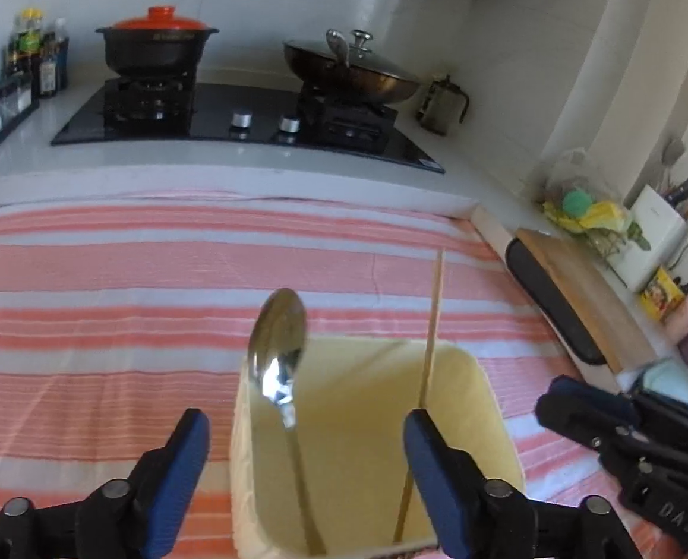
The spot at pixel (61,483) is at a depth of 7.1 inches.
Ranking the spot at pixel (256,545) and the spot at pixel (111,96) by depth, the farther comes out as the spot at pixel (111,96).
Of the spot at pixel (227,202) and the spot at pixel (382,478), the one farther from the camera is the spot at pixel (227,202).
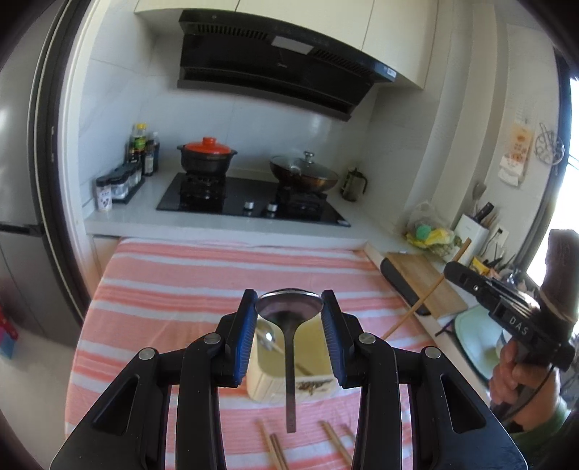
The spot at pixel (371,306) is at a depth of 23.3 inches.
